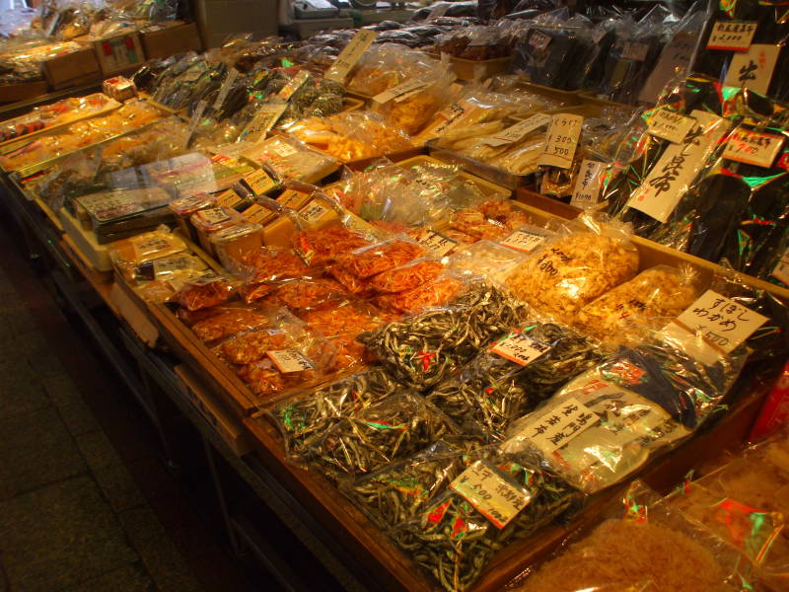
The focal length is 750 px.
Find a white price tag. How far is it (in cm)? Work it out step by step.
Location: (678, 168)
Endpoints: (644, 212), (717, 116)
Apparent span = √((717 − 644)² + (212 − 116)²) = 121 px
Real span ≈ 21.1 cm
Depth = focal length × real span ÷ apparent span = 750 × 21.1 ÷ 121 = 130.8 cm
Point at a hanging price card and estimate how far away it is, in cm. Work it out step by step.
Location: (490, 493)
Endpoints: (461, 474), (519, 511)
Apparent span = √((519 − 461)² + (511 − 474)²) = 69 px
Real span ≈ 8.2 cm
Depth = focal length × real span ÷ apparent span = 750 × 8.2 ÷ 69 = 89.1 cm
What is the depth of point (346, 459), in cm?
98.1
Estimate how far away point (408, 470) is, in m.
0.951
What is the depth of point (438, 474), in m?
0.935
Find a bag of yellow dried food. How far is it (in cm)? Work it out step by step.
Location: (576, 266)
Endpoints: (521, 299), (629, 235)
Apparent span = √((629 − 521)² + (299 − 235)²) = 126 px
Real span ≈ 21.2 cm
Depth = focal length × real span ÷ apparent span = 750 × 21.2 ÷ 126 = 126.2 cm
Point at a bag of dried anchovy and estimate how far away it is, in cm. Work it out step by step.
Location: (514, 378)
Endpoints: (447, 413), (589, 338)
Apparent span = √((589 − 447)² + (413 − 338)²) = 161 px
Real span ≈ 22.8 cm
Depth = focal length × real span ÷ apparent span = 750 × 22.8 ÷ 161 = 106.2 cm
